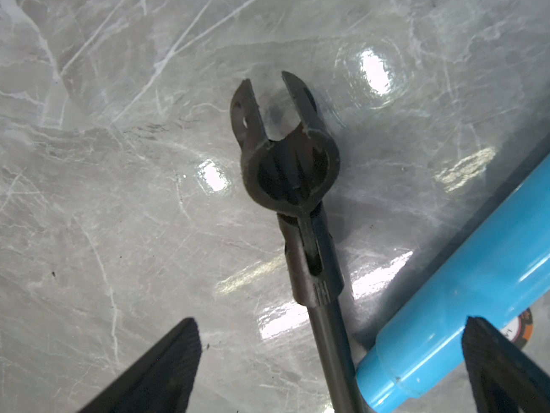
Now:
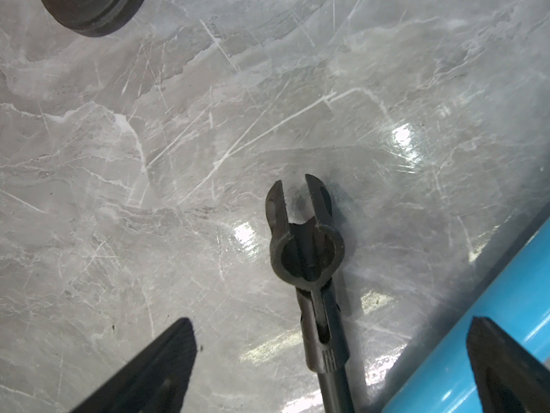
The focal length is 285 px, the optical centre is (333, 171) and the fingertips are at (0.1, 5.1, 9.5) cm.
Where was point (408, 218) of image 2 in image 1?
[411, 129]
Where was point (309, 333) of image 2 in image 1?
[296, 265]
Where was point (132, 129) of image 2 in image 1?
[29, 18]
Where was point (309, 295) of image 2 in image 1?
[295, 221]
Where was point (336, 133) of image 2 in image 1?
[321, 19]
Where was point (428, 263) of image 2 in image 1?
[431, 180]
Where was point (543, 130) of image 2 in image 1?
out of view
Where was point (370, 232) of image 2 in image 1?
[364, 147]
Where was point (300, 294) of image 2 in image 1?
[283, 221]
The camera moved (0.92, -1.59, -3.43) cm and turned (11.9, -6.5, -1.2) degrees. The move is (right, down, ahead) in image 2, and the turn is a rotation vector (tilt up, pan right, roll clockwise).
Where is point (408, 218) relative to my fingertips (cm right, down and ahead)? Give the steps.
Match in image 1: (411, 129)
Lens distortion: small
Without the rotation = (411, 129) rotated by (-11.9, 6.5, 1.2) degrees = (447, 190)
Parallax in x = 447 - 408 = 39 px
Pixels from centre = 447 - 333 = 114 px
Depth = (focal length * move right - pixels from centre * move ahead) / parallax = (285 * 0.92 - 114 * (-3.43)) / 39 = (262.2 - (-391.02)) / 39 = 653.22 / 39 = 16.7 cm
Right of the camera ≈ 4.4 cm
Down from the camera ≈ 2.6 cm
From the fingertips = (right, down, depth) - fingertips = (4.4, 2.6, 16.7) - (0.1, 5.1, 9.5) = (4.3, -2.5, 7.2) cm
Between the fingers? no
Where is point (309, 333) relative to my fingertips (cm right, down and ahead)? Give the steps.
Match in image 1: (296, 265)
Lens distortion: small
Without the rotation = (296, 265) rotated by (-11.9, 6.5, 1.2) degrees = (324, 335)
Parallax in x = 324 - 309 = 15 px
Pixels from centre = 324 - 333 = -9 px
Depth = (focal length * move right - pixels from centre * move ahead) / parallax = (285 * 0.92 - (-9) * (-3.43)) / 15 = (262.2 - 30.87) / 15 = 231.33 / 15 = 15.4 cm
Right of the camera ≈ -1.3 cm
Down from the camera ≈ 8.2 cm
From the fingertips = (right, down, depth) - fingertips = (-1.3, 8.2, 15.4) - (0.1, 5.1, 9.5) = (-1.4, 3.1, 5.9) cm
Between the fingers? no
